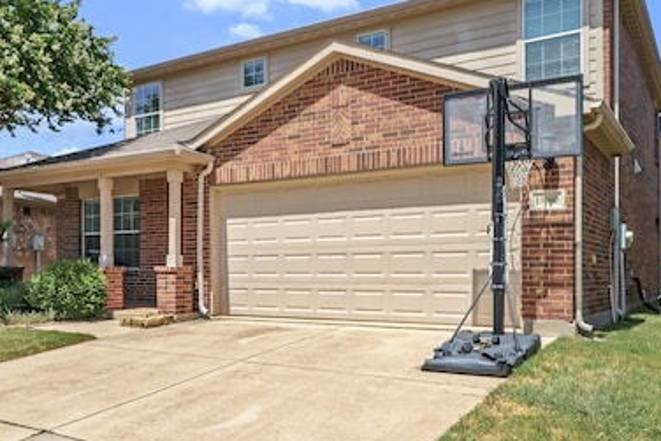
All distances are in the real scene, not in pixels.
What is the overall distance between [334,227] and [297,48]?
5.29 meters

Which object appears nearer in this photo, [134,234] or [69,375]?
[69,375]

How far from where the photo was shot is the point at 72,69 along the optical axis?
1279 cm

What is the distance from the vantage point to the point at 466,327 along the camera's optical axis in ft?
28.8

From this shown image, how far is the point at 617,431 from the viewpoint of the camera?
451 centimetres

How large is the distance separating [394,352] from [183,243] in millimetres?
5027

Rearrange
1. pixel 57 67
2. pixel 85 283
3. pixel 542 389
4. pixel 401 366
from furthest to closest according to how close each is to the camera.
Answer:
pixel 57 67, pixel 85 283, pixel 401 366, pixel 542 389

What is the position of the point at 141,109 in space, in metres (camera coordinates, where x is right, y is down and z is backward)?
(-4.96, -2.91, -15.81)

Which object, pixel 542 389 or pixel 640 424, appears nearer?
pixel 640 424

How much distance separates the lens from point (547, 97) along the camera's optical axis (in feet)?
24.6

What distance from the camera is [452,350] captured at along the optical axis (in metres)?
6.57

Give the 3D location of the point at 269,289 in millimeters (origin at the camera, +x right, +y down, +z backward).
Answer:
(-1027, 1128, -10478)

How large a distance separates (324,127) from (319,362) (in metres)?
4.13

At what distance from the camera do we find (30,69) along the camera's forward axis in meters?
11.7

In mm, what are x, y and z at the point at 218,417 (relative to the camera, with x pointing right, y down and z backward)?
(-883, 1532, -4981)

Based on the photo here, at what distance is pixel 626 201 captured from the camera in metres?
11.9

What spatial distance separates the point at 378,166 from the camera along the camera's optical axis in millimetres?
9171

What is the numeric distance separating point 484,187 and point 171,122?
912 centimetres

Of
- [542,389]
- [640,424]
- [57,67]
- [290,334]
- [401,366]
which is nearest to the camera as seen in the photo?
[640,424]

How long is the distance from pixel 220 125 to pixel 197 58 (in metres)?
4.57

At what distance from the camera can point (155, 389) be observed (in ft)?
19.2

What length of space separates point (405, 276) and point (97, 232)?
7.43m

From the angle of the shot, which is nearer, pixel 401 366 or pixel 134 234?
pixel 401 366
